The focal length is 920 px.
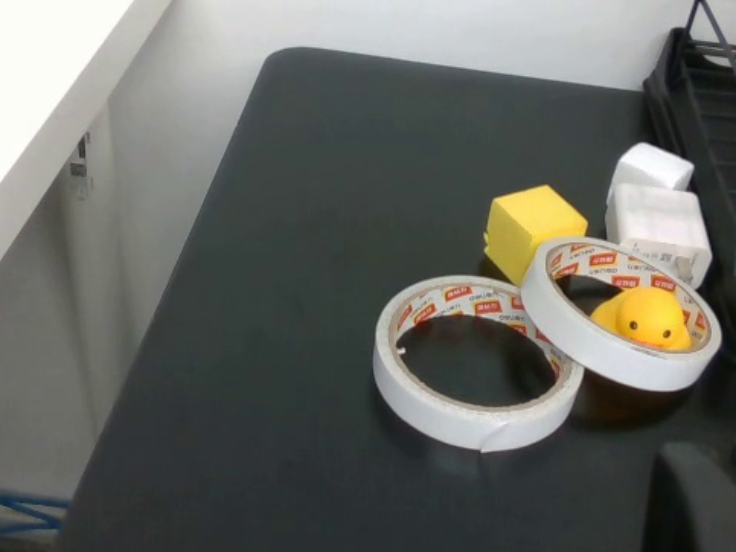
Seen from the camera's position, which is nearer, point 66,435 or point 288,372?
point 288,372

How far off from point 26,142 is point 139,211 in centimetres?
35.1

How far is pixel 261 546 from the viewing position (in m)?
0.349

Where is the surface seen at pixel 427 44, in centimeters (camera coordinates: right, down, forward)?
(4.6, -18.0, 71.9)

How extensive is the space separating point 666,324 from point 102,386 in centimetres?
69.4

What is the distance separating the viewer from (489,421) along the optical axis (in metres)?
0.391

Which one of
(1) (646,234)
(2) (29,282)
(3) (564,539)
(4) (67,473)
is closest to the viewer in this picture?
(3) (564,539)

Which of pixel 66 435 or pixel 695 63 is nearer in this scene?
pixel 695 63

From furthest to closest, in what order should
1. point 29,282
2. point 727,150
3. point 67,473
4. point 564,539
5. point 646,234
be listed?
point 67,473 > point 29,282 > point 727,150 > point 646,234 > point 564,539

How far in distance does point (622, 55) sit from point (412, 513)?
0.469 m

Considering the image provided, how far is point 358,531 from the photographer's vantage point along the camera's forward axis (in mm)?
359

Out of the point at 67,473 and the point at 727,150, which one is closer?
the point at 727,150

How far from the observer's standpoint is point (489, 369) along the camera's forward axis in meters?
0.438

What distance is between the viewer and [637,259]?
1.595 ft

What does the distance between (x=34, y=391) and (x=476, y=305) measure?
722 mm

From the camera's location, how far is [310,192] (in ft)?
1.793

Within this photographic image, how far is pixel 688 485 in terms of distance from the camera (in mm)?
99

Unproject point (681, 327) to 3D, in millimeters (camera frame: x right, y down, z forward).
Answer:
(146, 24, 432)

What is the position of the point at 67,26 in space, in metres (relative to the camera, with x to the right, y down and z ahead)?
(-0.197, -0.164, 0.607)

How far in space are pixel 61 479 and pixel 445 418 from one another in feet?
2.869

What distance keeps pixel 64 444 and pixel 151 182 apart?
422 mm

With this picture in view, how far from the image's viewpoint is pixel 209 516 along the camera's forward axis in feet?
1.176

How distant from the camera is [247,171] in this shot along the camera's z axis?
55.9cm
